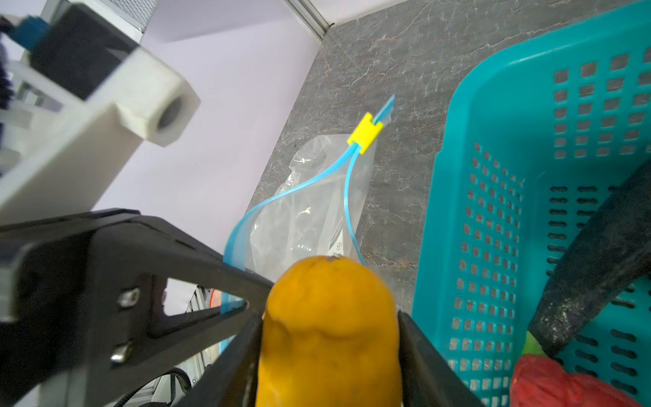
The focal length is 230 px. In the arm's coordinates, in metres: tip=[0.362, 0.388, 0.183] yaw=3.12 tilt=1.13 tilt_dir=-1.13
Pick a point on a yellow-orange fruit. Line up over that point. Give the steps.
Yellow-orange fruit: at (327, 327)
Going straight down, the gripper lands at: (326, 326)
Error right in the picture ~ 0.017 m
Error up in the picture ~ 0.000 m
Picture right, in the arm's axes = (cos(yaw), sin(yaw)) = (cos(3.12), sin(3.12)) = (-1.000, 0.022)
Picture up, in the arm's axes = (-sin(yaw), cos(yaw)) = (-0.022, -1.000)
Move = error right * picture right + error up * picture up = 0.017 * (-1.000, 0.022) + 0.000 * (-0.022, -1.000) = (-0.017, 0.000) m
Target = tip + move = (0.362, 0.388) + (-0.017, 0.000) = (0.345, 0.388) m
Length of the move = sqrt((-0.017)**2 + 0.000**2) = 0.017 m
Lined up to begin with (within 0.02 m)? 0.017 < 0.02, so yes
